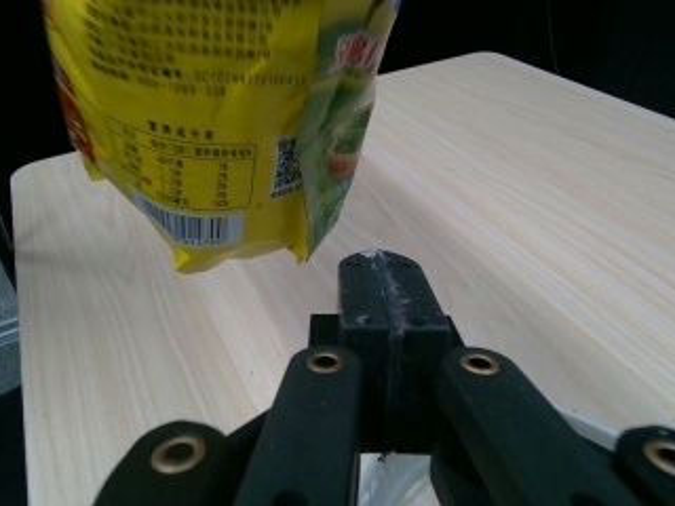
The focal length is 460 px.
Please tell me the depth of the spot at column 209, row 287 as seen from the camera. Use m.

about 0.299 m

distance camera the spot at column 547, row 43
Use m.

about 1.254 m

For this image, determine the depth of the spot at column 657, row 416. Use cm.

about 22.8 cm

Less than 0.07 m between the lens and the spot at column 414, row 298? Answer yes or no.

no

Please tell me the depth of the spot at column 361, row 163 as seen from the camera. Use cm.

about 41.2 cm

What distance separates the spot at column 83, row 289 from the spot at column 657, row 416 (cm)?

about 33.8 cm

